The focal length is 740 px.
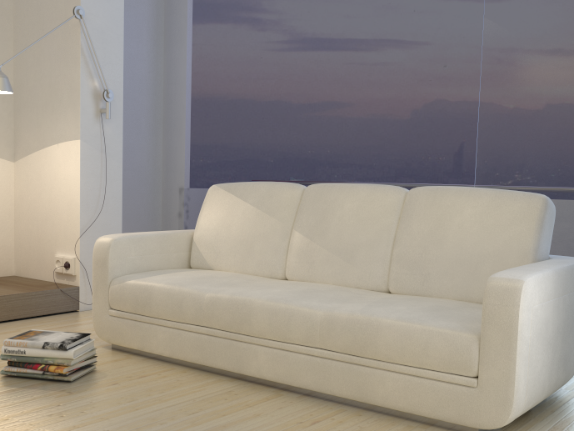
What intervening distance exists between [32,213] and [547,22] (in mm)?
3888

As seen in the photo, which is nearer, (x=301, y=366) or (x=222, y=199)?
(x=301, y=366)

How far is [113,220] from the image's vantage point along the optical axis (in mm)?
4847

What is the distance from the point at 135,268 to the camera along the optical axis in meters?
3.76

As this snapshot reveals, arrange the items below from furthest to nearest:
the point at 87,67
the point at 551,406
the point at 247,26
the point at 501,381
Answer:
the point at 247,26, the point at 87,67, the point at 551,406, the point at 501,381

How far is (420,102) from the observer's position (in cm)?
1117

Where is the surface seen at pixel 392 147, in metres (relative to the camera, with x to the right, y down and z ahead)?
(1.58, -1.01, 11.16)

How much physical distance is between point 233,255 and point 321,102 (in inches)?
295

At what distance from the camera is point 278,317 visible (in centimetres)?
299

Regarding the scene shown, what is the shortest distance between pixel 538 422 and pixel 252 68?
886cm

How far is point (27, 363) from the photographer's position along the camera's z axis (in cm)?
305

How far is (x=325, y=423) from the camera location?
8.57 ft

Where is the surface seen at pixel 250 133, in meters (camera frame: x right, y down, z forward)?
(-0.55, -1.21, 11.01)

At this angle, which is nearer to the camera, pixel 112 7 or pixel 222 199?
pixel 222 199

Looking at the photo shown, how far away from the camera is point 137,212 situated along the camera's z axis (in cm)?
755

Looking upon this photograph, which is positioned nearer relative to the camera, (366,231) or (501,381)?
(501,381)

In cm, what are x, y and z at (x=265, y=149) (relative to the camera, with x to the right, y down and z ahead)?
(-32, -97, 1104)

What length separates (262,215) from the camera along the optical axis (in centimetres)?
382

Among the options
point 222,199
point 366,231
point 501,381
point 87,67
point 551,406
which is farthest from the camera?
point 87,67

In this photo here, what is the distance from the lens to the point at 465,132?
1123 centimetres

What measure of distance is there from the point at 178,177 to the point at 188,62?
1171 mm

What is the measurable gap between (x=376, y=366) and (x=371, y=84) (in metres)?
8.77

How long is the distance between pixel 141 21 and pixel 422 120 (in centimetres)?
511
